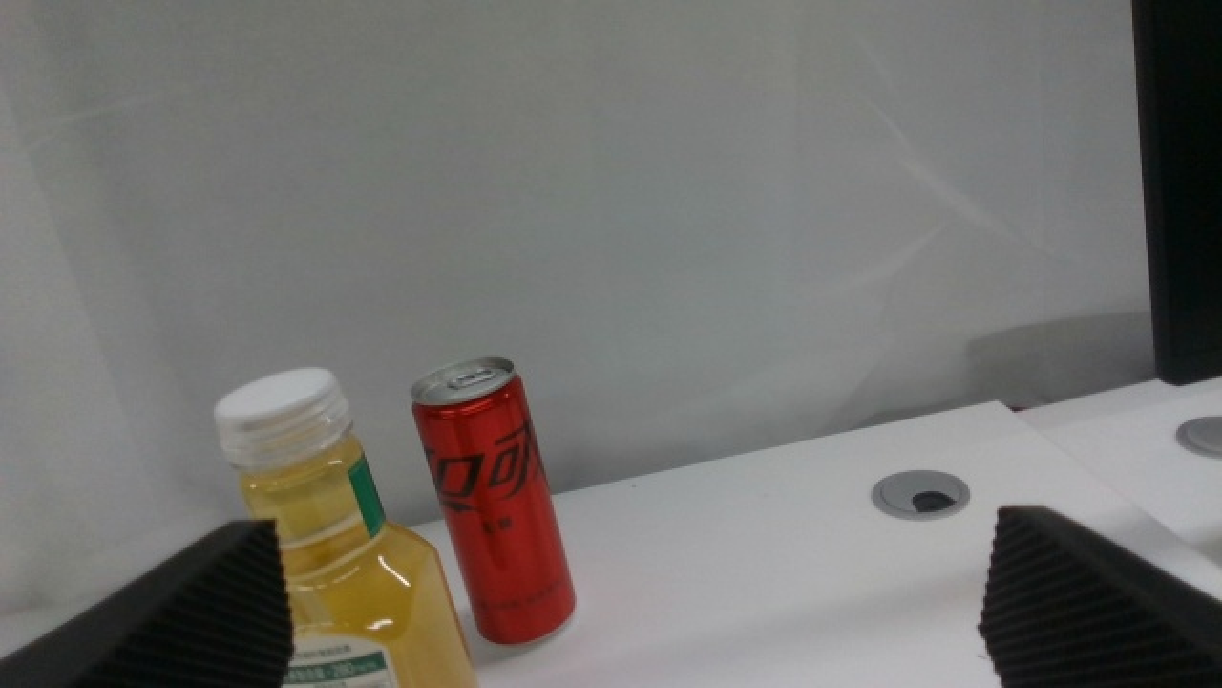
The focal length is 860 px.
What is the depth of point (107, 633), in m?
0.09
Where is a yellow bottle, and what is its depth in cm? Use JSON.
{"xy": [375, 622], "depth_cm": 28.7}
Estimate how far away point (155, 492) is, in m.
0.61
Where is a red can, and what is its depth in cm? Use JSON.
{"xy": [468, 409], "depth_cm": 41.4}
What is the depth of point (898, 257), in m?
0.64
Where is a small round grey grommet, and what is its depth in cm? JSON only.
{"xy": [919, 495], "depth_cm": 53.2}
